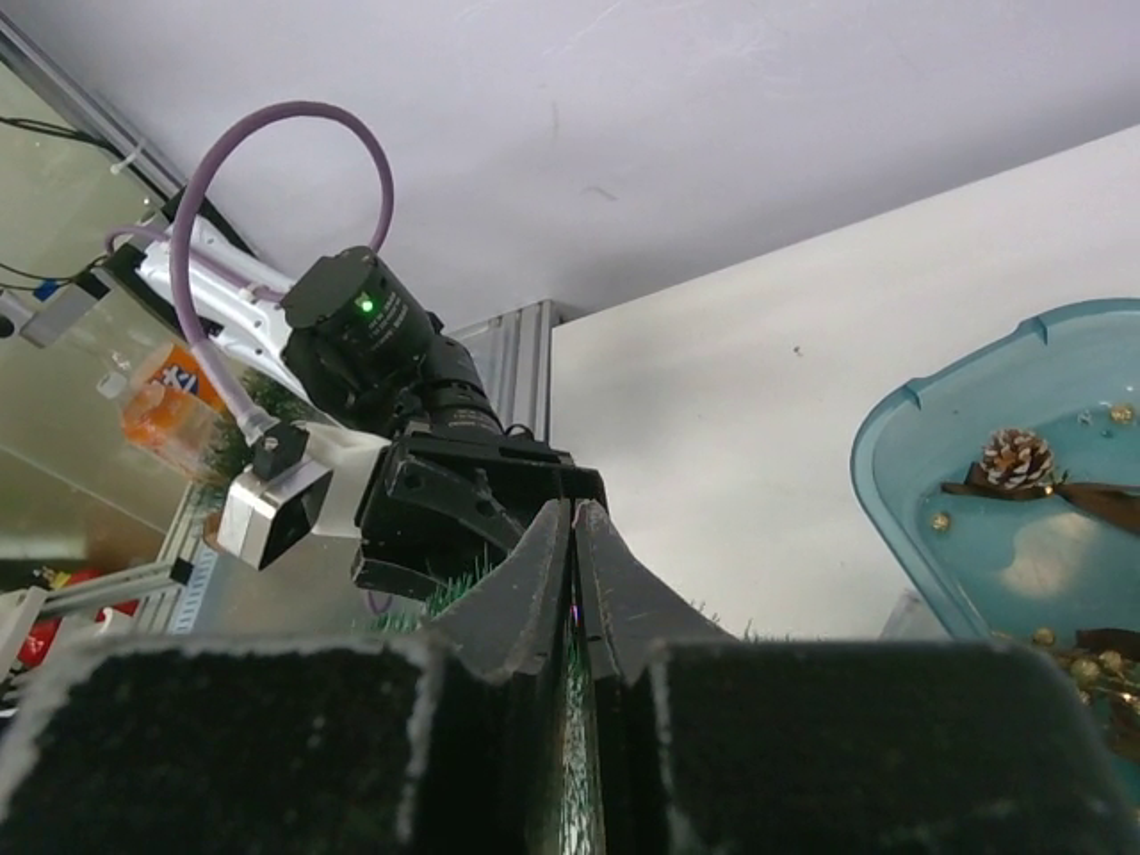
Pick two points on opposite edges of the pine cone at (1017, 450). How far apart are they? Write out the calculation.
Actual size ≈ 4.3 cm
Edge pixels: (1017, 430), (1017, 488)
Size in the image = 488 - 430 = 58 px
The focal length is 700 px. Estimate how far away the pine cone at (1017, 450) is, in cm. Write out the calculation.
Depth = focal length × actual size / size in the image = 700 × 4.3 / 58 = 51.9 cm
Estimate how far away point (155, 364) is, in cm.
89.8
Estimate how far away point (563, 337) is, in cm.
84.2
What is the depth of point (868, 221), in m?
0.732
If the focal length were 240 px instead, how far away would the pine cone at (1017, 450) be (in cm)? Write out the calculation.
Depth = focal length × actual size / size in the image = 240 × 4.3 / 58 = 17.8 cm
